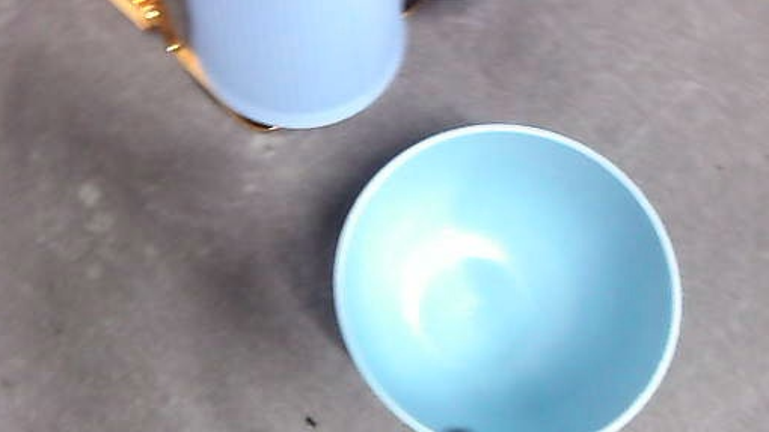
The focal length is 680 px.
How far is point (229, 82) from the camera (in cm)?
25.9
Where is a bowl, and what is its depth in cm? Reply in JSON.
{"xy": [508, 291], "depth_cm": 29.7}
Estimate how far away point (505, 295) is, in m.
0.30
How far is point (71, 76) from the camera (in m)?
0.32
